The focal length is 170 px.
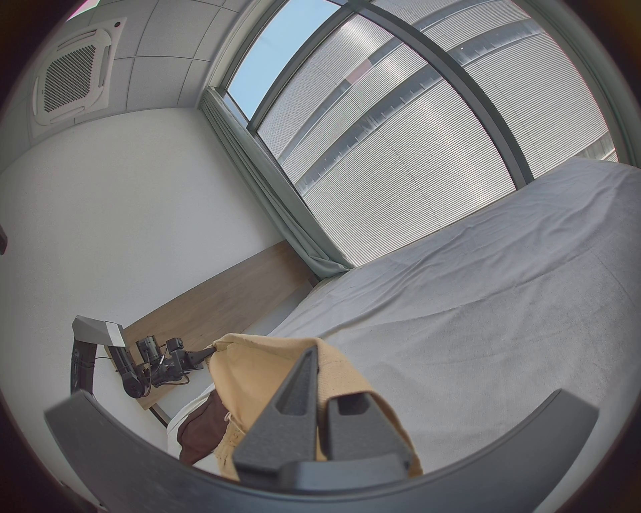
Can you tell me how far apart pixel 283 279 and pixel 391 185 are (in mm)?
1010

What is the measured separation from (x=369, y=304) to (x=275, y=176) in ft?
3.804

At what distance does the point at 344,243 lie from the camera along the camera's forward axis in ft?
4.349

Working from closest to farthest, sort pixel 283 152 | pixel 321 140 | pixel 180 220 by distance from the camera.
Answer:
pixel 180 220 < pixel 321 140 < pixel 283 152

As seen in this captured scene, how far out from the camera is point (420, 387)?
219 mm

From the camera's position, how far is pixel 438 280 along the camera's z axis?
1.542 ft

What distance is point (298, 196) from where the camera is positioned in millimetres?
1270

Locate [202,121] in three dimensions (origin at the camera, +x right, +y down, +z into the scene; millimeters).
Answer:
(-1277, -1485, 1346)

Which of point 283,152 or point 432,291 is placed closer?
point 432,291

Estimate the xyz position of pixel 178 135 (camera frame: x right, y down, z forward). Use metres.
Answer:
(-1.318, -1.141, 1.117)

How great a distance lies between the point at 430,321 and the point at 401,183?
0.903 metres

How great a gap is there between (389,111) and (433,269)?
98.3cm

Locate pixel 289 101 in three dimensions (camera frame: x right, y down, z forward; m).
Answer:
(-0.243, -1.284, 1.109)

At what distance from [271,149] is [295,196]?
59.2cm

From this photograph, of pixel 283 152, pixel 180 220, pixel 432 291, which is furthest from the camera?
pixel 283 152

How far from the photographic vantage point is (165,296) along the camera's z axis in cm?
77.2

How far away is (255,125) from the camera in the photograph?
1.334 m

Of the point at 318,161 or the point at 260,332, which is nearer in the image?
the point at 260,332

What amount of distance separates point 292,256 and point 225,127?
1.397m

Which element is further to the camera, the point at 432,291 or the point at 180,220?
the point at 180,220

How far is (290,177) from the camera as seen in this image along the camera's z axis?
1.378 meters

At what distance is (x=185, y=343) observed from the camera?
0.716 m

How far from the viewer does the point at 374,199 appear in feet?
3.592
